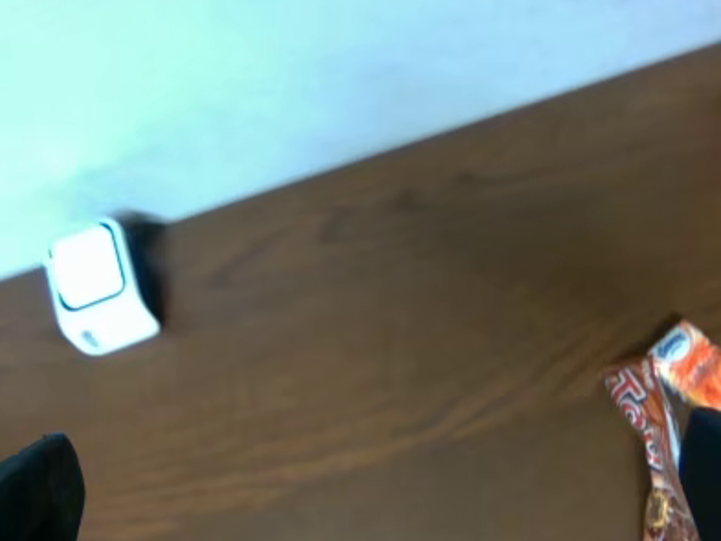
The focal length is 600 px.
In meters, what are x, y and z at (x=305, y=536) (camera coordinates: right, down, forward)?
(-0.048, 0.233, 0.527)

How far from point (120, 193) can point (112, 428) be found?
0.838 feet

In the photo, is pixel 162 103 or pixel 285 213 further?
pixel 285 213

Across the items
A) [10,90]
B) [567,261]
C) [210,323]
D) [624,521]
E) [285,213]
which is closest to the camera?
[624,521]

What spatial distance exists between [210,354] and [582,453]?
0.378m

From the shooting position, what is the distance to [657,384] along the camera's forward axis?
505 mm

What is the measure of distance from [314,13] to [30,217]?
0.394 metres

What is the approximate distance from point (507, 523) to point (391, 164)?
41.2cm

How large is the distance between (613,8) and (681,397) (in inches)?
15.95

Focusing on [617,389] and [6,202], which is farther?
[6,202]

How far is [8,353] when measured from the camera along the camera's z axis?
69.0 centimetres

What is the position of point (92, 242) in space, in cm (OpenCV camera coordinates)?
(-28.3, -3.0, 63.0)

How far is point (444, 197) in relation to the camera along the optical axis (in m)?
0.678

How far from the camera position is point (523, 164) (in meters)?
0.680

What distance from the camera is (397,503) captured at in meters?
0.526

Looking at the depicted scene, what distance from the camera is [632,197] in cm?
63.1

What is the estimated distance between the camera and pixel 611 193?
0.638 m

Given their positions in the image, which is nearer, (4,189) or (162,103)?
(162,103)

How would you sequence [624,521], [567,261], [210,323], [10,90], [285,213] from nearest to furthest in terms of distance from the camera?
[624,521] → [10,90] → [567,261] → [210,323] → [285,213]

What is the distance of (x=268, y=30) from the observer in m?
0.543

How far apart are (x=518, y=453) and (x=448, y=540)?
95 millimetres

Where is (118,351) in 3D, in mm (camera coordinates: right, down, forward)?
(-267, 89, 660)

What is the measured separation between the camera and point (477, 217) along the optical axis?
657 mm
